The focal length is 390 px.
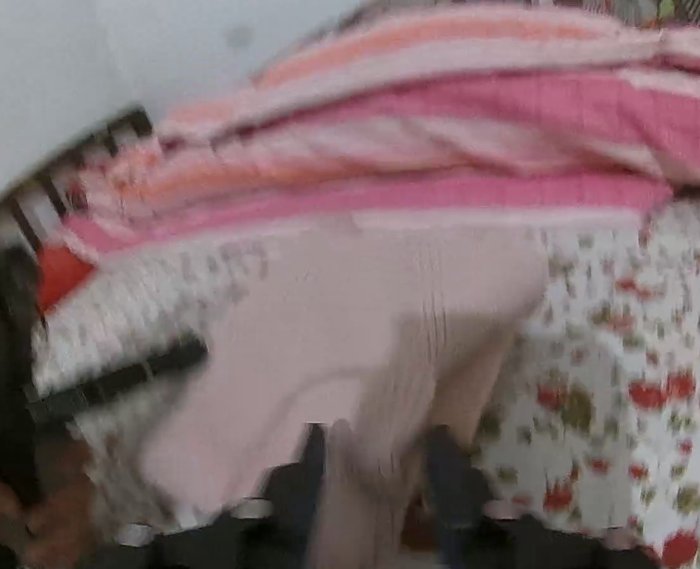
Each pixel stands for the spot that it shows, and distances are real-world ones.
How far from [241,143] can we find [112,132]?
2.921 feet

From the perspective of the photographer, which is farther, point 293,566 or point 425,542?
point 425,542

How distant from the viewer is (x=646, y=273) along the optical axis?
226 mm

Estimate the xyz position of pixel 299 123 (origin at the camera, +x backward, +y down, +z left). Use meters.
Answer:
(-0.475, -0.211, 0.068)

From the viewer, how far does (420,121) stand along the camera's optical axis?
1.270 feet

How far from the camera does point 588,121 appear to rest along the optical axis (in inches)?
11.20

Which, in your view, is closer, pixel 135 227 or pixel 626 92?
pixel 626 92

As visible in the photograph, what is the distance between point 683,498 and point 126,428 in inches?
14.81

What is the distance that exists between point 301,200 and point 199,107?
1.074 feet

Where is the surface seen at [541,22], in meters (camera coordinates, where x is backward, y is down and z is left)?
(-0.316, -0.295, -0.196)

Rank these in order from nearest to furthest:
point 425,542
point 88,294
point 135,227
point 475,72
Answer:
point 425,542
point 475,72
point 88,294
point 135,227

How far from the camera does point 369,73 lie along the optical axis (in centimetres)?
39.0

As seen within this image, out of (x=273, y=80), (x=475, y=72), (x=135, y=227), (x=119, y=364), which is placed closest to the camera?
(x=119, y=364)

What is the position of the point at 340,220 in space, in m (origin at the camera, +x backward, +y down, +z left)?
(-0.446, -0.074, 0.011)

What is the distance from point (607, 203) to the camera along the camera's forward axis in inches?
11.73

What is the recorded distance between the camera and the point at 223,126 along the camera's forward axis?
53.5 centimetres

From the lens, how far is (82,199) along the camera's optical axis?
837 mm

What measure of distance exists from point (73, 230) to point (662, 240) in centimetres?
115.4

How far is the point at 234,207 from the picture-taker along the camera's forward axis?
2.040 ft

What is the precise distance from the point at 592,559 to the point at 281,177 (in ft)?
1.755

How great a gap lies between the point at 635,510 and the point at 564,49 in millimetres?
375

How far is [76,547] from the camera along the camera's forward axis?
0.163 meters

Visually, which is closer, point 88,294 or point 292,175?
point 292,175
